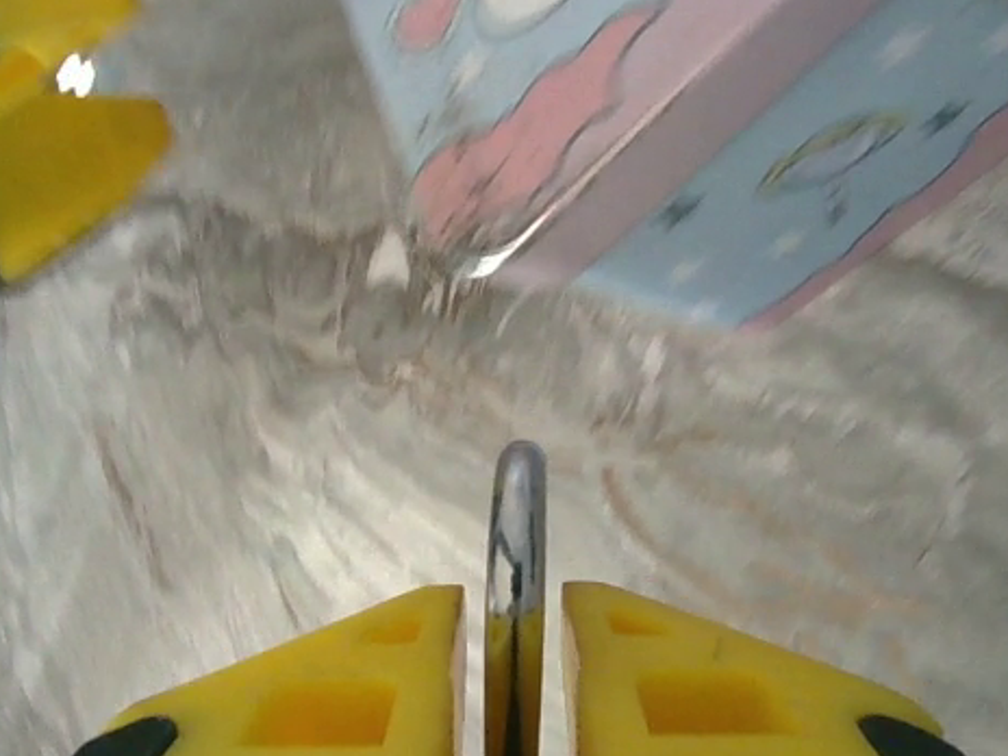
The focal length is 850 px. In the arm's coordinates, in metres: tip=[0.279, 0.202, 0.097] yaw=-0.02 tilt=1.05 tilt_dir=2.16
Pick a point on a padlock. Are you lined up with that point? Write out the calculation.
Padlock: at (518, 533)
Going straight down, the gripper lands at: (839, 614)
Gap right in the picture ~ 0.010 m (as if seen from straight overhead; perspective puts the point's pixel left of the landing spot)
Gap up in the picture ~ 0.009 m
Picture right, in the arm's axes = (cos(yaw), sin(yaw)) = (cos(-0.02), sin(-0.02)) = (1.000, -0.020)
Picture up, in the arm's axes = (-sin(yaw), cos(yaw)) = (0.020, 1.000)
Move = gap right * picture right + gap up * picture up = 0.010 * (1.000, -0.020) + 0.009 * (0.020, 1.000) = (0.010, 0.009) m
Target = tip + move = (0.279, 0.202) + (0.010, 0.009) = (0.289, 0.211) m
Distance to move = sqrt(0.010**2 + 0.009**2) = 0.013 m
Lined up (within 0.02 m)? 0.013 < 0.02, so yes
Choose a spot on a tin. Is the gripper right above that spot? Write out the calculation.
Tin: at (724, 68)
Going straight down, the gripper lands at: (839, 614)
Gap right in the picture ~ 0.029 m (as if seen from straight overhead; perspective puts the point's pixel left of the landing spot)
Gap up in the picture ~ 0.062 m
Picture right, in the arm's axes = (cos(yaw), sin(yaw)) = (cos(-0.02), sin(-0.02)) = (1.000, -0.020)
Picture up, in the arm's axes = (-sin(yaw), cos(yaw)) = (0.020, 1.000)
Move = gap right * picture right + gap up * picture up = 0.029 * (1.000, -0.020) + 0.062 * (0.020, 1.000) = (0.030, 0.061) m
Target = tip + move = (0.279, 0.202) + (0.030, 0.061) = (0.309, 0.263) m
Distance to move = sqrt(0.030**2 + 0.061**2) = 0.068 m
Lined up (within 0.02 m)? 0.068 >= 0.02, so no
